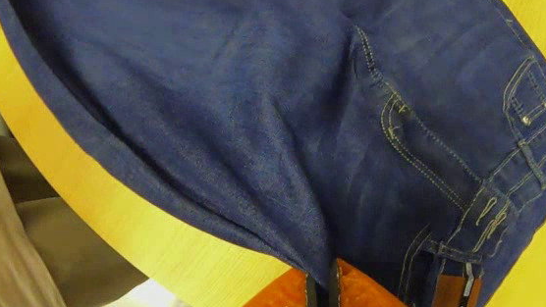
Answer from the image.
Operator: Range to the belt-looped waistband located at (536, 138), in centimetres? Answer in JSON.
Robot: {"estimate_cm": 19.6}
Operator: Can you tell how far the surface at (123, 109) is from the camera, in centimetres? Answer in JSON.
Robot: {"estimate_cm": 25.2}
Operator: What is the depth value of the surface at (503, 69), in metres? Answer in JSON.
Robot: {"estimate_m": 0.211}
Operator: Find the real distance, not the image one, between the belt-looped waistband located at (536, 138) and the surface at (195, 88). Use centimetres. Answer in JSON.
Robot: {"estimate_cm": 29.6}
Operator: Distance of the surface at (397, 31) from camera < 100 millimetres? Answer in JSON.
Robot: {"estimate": false}
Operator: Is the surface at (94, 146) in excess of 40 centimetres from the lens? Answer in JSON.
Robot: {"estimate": false}
